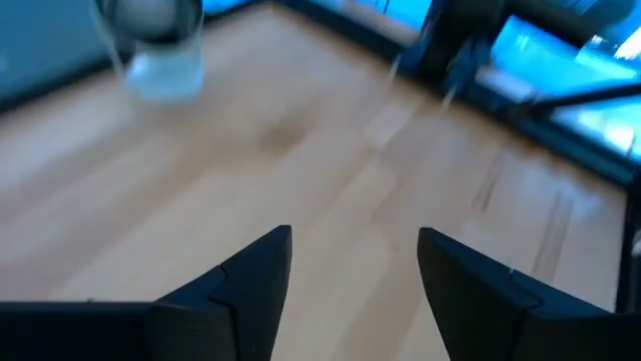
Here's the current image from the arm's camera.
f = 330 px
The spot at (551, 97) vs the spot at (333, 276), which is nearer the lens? spot at (333, 276)
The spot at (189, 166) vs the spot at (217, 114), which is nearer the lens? spot at (189, 166)
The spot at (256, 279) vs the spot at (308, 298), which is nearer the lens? spot at (256, 279)
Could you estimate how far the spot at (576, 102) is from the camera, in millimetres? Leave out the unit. 450
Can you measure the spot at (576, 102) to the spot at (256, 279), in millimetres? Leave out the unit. 548
